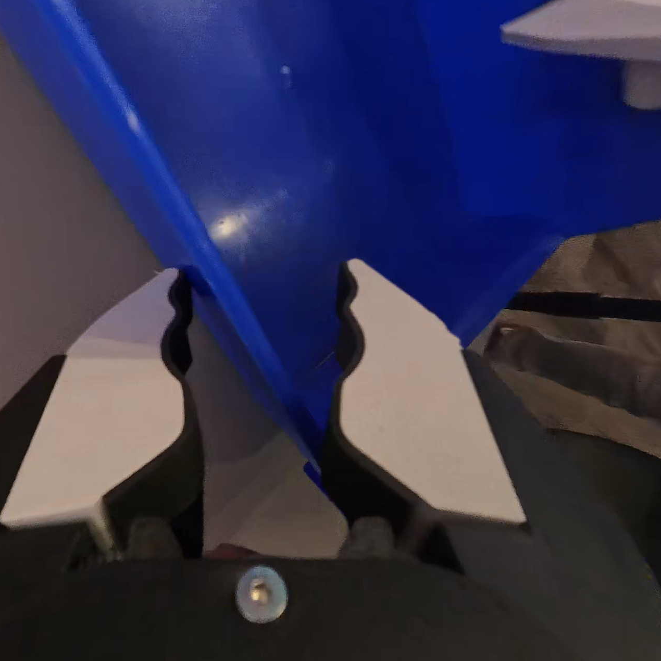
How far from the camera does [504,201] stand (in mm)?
251

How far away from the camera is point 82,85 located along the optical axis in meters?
0.07

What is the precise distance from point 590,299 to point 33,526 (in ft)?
2.19

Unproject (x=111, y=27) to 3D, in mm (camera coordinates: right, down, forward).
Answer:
(-78, -108, 131)

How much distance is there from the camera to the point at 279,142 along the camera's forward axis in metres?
0.19

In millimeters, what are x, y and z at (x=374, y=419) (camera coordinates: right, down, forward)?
(7, 15, 79)

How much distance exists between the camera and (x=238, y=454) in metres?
0.21

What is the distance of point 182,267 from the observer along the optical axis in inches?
4.34

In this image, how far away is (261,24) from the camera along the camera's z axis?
0.17 meters

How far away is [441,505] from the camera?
67 mm

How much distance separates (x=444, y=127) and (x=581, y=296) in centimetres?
45.5

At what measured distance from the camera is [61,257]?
0.508ft

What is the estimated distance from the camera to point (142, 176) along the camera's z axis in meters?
0.08

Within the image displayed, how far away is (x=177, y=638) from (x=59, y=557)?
21 millimetres

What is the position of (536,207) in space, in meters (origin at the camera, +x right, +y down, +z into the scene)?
(0.108, -0.069, 0.245)

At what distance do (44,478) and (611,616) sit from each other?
0.256ft
